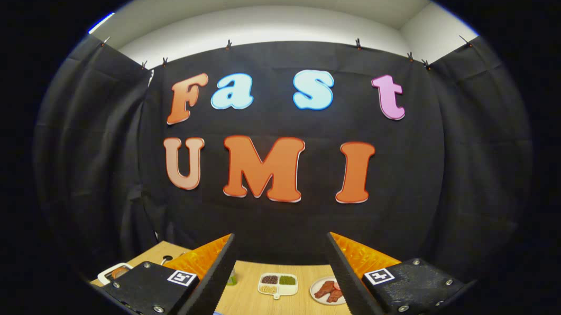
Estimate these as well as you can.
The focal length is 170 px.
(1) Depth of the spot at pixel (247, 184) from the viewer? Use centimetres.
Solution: Maybe 74.0 centimetres.
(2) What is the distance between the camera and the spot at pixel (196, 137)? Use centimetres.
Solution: Depth: 78.5 centimetres.
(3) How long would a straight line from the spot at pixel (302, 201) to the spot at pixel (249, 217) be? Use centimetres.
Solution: About 26.2 centimetres apart.
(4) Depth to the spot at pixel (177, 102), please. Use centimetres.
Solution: Close to 80.9 centimetres.
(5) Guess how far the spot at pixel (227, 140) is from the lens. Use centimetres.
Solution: That's 74.3 centimetres.
